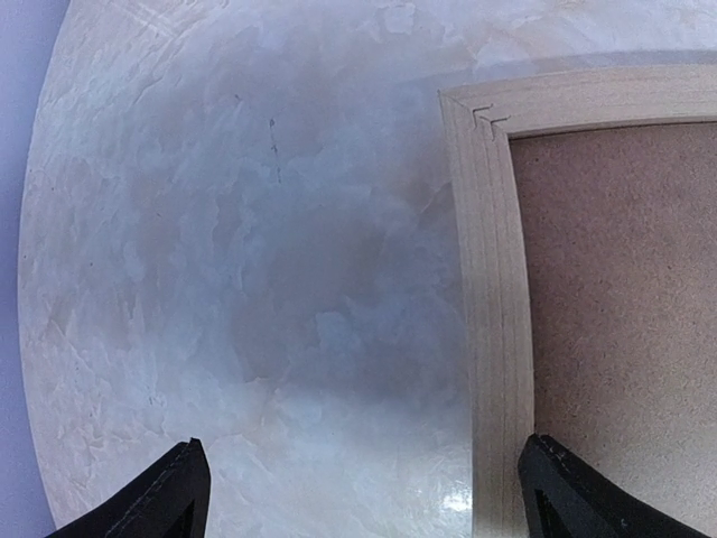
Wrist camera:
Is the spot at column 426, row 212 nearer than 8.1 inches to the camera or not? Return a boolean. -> true
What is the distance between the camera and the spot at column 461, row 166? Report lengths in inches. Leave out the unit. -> 4.2
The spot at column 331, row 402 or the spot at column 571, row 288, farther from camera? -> spot at column 331, row 402
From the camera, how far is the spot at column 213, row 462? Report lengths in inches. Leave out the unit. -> 6.6
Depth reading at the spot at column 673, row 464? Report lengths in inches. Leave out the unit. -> 3.3
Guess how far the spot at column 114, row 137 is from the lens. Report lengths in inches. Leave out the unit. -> 8.2
